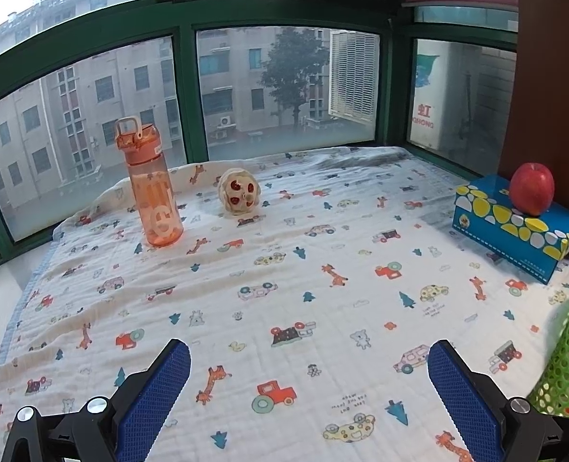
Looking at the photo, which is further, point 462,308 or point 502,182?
point 502,182

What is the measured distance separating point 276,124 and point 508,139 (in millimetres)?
590

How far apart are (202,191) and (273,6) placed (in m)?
0.50

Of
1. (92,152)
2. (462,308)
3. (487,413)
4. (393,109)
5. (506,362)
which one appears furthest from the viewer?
(393,109)

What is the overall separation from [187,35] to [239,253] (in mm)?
522

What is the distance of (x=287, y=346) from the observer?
316 millimetres

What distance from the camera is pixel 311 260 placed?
451mm

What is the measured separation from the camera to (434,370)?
0.09 metres

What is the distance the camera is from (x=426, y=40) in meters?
0.73

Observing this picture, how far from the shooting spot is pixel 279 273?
0.43m

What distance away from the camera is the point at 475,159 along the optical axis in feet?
3.55

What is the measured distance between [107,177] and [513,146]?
3.091 feet

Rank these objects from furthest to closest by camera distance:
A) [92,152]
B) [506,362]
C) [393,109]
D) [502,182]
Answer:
[393,109]
[92,152]
[502,182]
[506,362]

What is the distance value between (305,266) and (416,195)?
35.0 cm

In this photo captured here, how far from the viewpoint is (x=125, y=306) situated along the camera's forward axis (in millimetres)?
384

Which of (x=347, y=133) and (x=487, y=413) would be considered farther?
(x=347, y=133)

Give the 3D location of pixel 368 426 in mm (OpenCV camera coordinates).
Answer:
(74, 179, 221)

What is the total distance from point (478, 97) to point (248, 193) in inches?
42.66

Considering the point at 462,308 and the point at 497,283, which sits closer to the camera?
the point at 462,308

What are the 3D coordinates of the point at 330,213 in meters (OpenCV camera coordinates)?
(0.088, -0.034, 0.570)

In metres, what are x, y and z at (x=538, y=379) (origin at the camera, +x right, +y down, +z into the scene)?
(0.287, 0.163, 0.210)

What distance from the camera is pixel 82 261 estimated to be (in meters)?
0.49

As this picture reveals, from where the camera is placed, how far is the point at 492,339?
0.907 feet
